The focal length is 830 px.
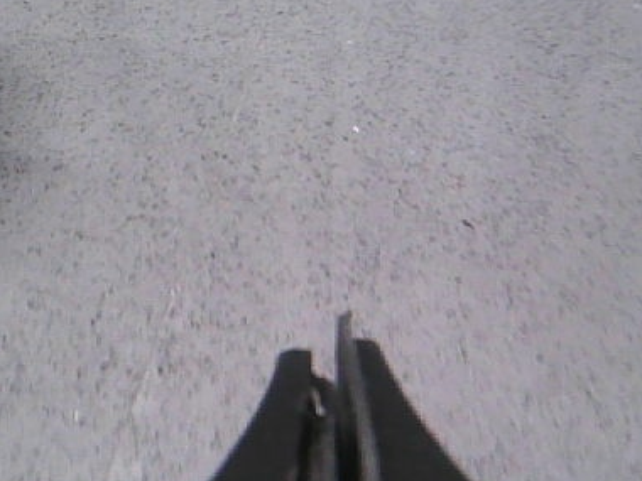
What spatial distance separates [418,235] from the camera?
380 mm

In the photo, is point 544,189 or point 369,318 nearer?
point 369,318

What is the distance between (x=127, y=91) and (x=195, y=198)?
88mm

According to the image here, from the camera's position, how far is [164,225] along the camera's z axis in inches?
14.97

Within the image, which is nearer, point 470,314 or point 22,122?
point 470,314

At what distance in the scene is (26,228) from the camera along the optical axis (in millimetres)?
377

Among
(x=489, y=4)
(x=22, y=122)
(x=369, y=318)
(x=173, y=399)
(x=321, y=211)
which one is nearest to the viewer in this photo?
(x=173, y=399)

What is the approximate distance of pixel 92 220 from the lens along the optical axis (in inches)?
14.98

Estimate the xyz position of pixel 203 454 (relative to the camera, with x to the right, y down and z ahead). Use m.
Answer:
(-0.043, 0.078, 0.311)

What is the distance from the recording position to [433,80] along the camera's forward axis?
0.451 meters

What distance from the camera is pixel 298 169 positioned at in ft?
1.329

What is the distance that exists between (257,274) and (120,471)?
99mm

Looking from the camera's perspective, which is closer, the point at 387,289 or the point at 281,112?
the point at 387,289

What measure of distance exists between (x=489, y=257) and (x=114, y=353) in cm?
16.6

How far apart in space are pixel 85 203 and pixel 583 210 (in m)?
0.233

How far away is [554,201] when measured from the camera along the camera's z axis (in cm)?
39.5

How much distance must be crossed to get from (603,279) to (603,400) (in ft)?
0.198

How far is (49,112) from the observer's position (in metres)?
0.427

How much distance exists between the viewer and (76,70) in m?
0.449

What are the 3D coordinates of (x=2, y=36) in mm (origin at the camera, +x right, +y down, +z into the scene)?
(-180, -116, 466)

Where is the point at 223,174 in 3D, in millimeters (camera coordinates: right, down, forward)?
(-47, -32, 401)

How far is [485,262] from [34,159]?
0.726 feet

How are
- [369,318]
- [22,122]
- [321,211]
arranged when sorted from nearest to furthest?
[369,318], [321,211], [22,122]
